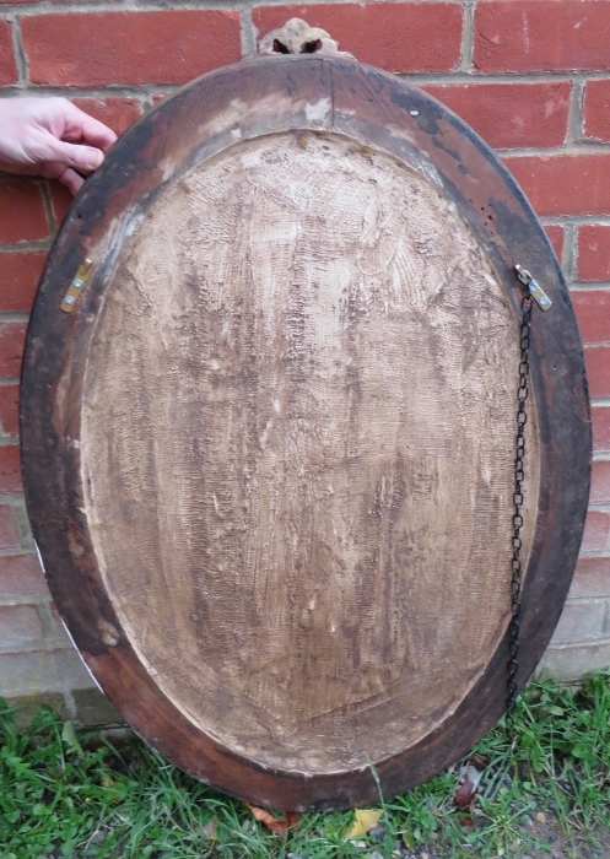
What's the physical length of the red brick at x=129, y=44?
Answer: About 21.0 centimetres
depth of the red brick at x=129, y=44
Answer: About 105.1 centimetres
